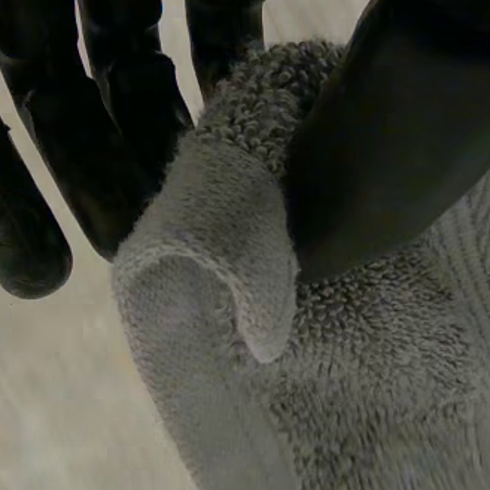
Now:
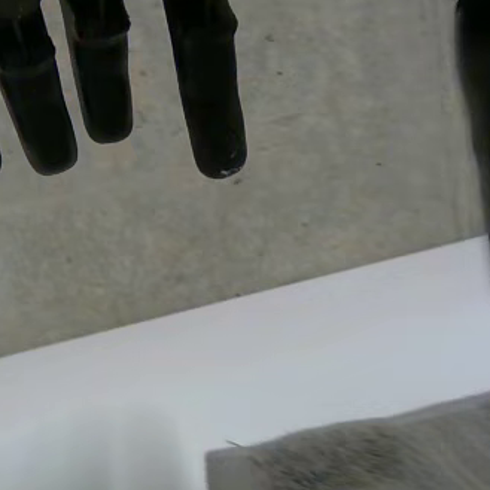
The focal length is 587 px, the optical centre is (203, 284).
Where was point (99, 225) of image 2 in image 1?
[147, 449]
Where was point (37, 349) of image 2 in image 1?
out of view
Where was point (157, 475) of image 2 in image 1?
out of view
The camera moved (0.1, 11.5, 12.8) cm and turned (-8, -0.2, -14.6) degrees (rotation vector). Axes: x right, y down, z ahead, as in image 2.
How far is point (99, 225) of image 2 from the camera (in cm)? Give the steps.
In image 1: (147, 449)
Lens distortion: small
Without the rotation = (147, 449) rotated by (8, 0.2, 14.6) degrees = (122, 346)
Parallax in y = 346 - 225 = 121 px
Pixels from centre = 346 - 284 = 62 px
Depth = (focal length * move down - pixels from centre * move ahead) / parallax = (587 * 11.5 - 62 * 12.8) / 121 = (6750.5 - 793.6) / 121 = 5956.9 / 121 = 49.2 cm
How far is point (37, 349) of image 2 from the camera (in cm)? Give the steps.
In image 1: out of view, so can't triangulate
Estimated depth ≈ 49.3 cm
